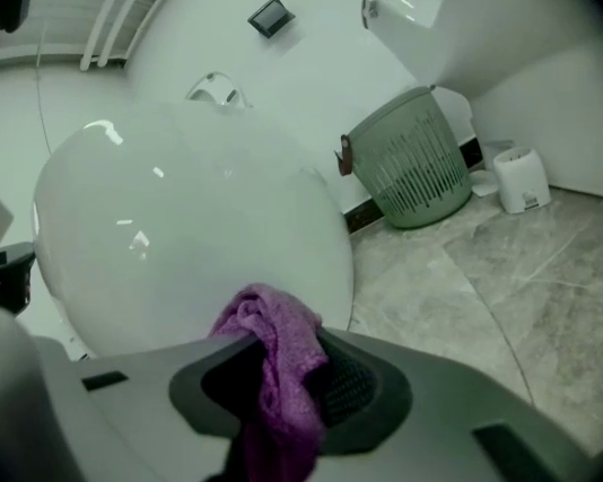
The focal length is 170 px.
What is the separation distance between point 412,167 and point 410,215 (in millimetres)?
125

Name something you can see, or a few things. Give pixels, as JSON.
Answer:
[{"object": "curved white toilet", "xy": [183, 248]}, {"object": "purple cloth", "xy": [273, 391]}]

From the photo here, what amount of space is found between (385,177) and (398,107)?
167 mm

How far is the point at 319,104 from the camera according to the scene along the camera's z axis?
60.4cm

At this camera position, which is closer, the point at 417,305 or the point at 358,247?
the point at 417,305

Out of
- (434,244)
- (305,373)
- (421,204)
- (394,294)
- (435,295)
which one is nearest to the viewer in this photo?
(305,373)

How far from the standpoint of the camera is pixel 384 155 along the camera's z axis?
358 millimetres

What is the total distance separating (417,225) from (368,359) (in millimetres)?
463

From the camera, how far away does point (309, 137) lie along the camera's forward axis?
670mm

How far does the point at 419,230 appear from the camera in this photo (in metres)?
0.406

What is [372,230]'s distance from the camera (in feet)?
2.073

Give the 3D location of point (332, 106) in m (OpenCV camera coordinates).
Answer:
(0.133, -0.551, 0.593)

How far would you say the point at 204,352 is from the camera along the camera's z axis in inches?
2.43

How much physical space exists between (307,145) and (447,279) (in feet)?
2.282

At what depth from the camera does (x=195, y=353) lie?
6.0 cm

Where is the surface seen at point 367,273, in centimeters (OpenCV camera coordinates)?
(16.1, 7.9, 39.9)

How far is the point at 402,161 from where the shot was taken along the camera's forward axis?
0.347 meters

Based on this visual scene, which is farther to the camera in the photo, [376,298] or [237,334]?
[376,298]
